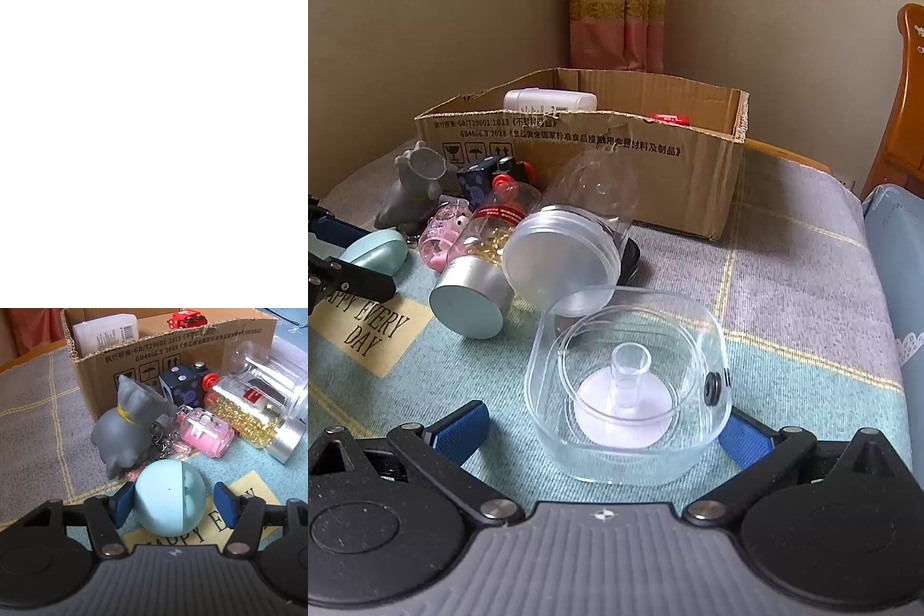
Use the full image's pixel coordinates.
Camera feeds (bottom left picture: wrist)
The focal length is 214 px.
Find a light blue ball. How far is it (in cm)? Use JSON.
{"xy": [169, 498], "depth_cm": 12.4}
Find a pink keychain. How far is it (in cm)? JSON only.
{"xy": [204, 434], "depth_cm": 17.1}
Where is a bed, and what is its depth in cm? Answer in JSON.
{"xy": [302, 313], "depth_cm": 77.9}
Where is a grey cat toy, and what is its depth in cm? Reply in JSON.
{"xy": [127, 427], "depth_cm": 15.5}
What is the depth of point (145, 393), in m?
0.143
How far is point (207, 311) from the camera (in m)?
0.345
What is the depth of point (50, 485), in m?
0.161
